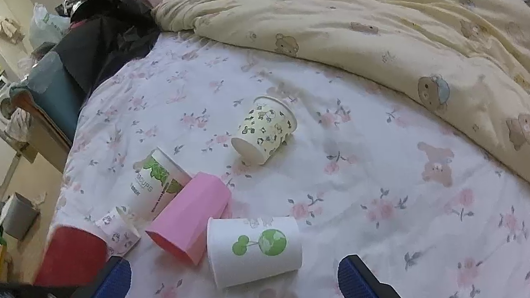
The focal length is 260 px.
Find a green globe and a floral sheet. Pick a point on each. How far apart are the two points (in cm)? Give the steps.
Green globe: at (274, 242), depth ≈ 21.7 cm
Floral sheet: at (370, 241), depth ≈ 23.4 cm
Offset across the image ≈ 10.6 cm
Depth offset = 23.4 − 21.7 = 1.7 cm
Total distance = √(offset across the image² + depth offset²) = √(10.6² + 1.7²) = 10.7 cm
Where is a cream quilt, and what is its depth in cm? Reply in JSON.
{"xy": [413, 11], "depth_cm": 34.7}
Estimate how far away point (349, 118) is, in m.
0.323
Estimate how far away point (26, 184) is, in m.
1.595
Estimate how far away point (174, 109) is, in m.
0.481
